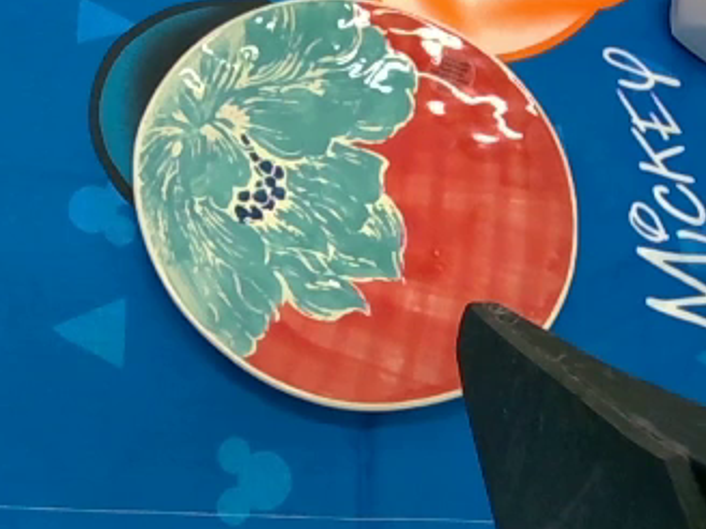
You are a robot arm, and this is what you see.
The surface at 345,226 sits 0.412 meters from the camera.
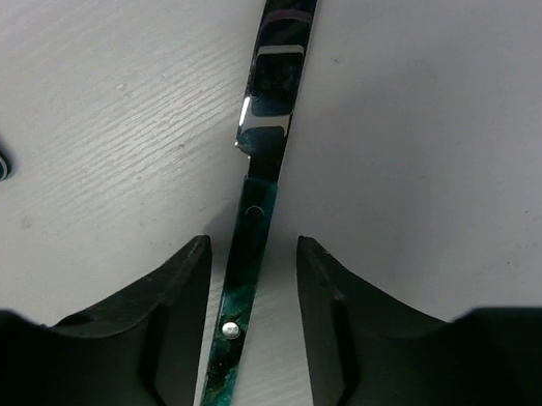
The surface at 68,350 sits 0.044 meters from the camera.
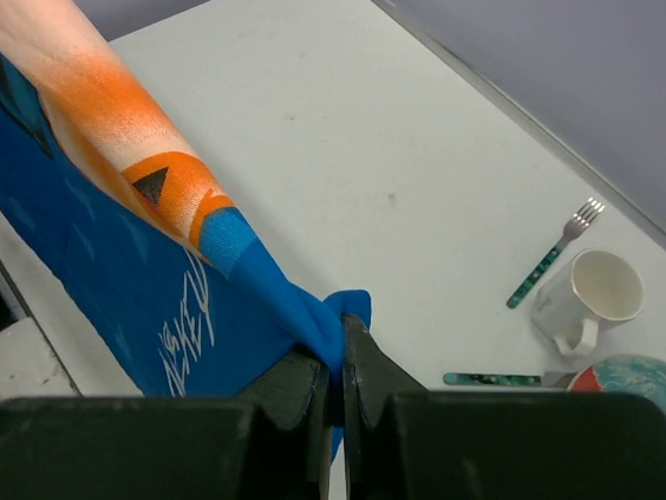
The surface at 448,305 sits 0.569 meters from the camera.
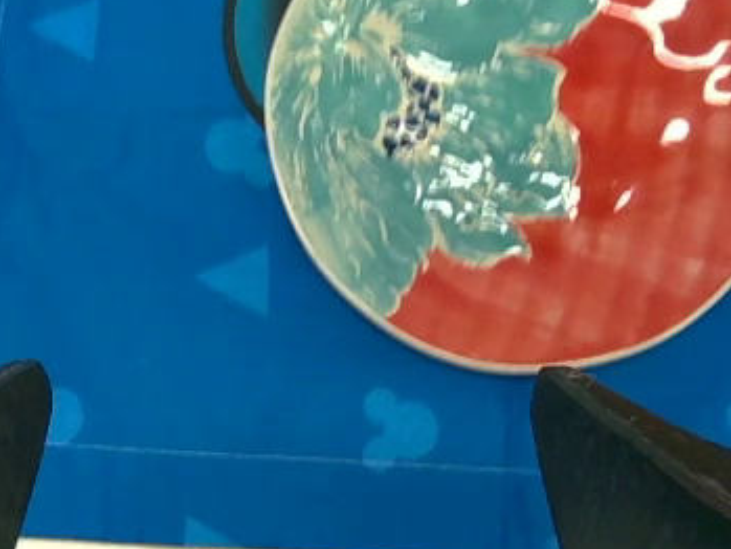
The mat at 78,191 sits 0.365 meters from the camera.
